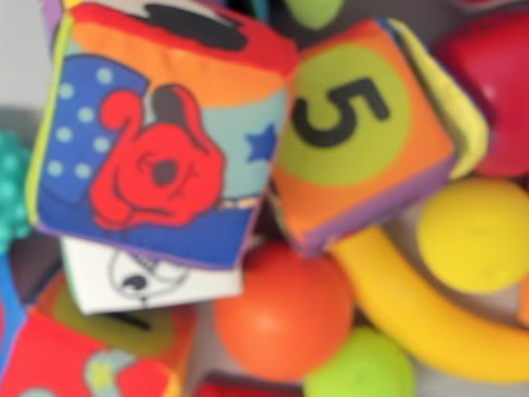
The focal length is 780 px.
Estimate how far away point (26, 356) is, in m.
0.376
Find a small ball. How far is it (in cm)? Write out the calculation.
Position in the image: (480, 230)
Edges: (479, 180), (479, 293)
Apparent size = 293 - 180 = 113 px
Real size ≈ 5.8 cm
Distance = focal length · real size / apparent size = 780 · 5.8 / 113 = 40.0 cm
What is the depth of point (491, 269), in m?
0.387
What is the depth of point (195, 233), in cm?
27.1
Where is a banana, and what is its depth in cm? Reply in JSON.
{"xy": [471, 347], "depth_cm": 42.5}
